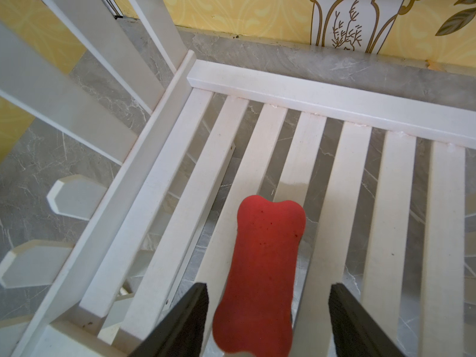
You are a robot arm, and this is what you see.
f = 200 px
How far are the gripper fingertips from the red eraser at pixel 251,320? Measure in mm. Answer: It measures 12 millimetres.
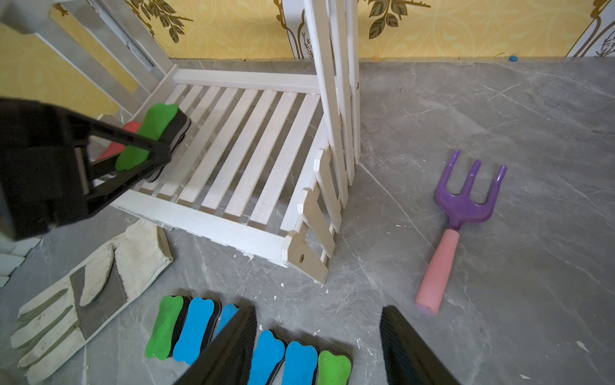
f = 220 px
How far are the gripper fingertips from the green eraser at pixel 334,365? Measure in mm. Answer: It measures 196 millimetres.
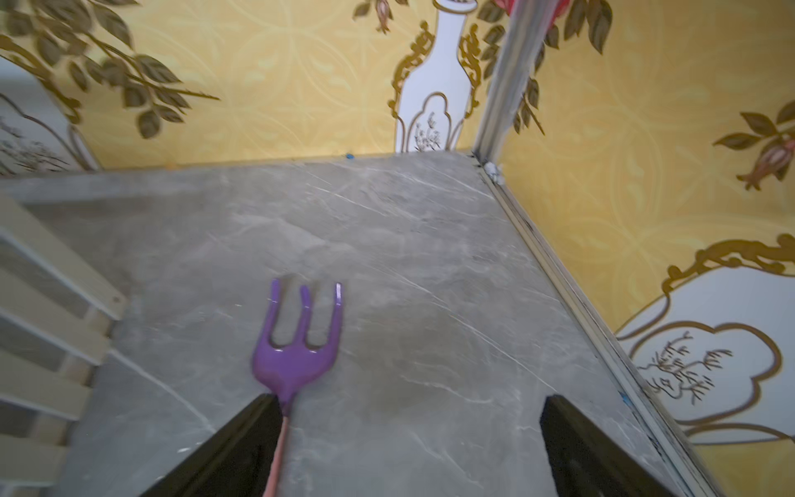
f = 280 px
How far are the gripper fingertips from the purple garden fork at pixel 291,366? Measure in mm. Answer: It measures 189 millimetres.
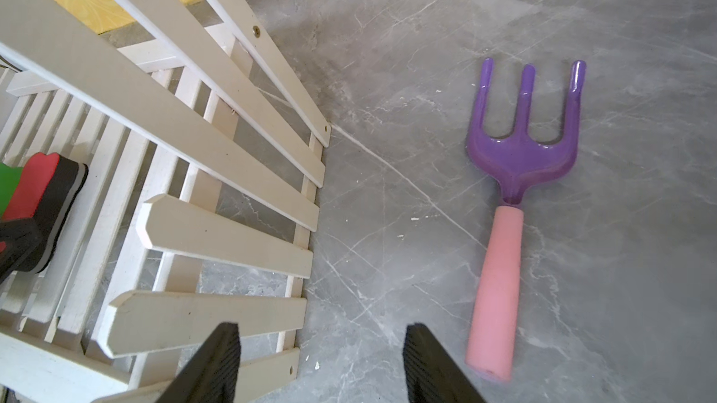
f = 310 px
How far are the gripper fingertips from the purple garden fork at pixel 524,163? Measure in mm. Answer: It measures 212 millimetres.
